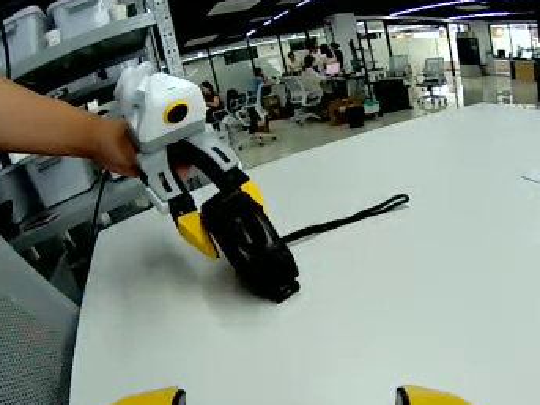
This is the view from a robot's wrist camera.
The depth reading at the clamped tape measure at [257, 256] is 26.3 centimetres.
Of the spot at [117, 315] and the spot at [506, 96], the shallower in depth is the spot at [117, 315].
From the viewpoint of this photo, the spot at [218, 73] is 573.5 centimetres away.
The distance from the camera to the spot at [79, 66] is 111.2 centimetres.
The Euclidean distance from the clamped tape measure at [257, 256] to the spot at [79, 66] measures 129.3 centimetres.
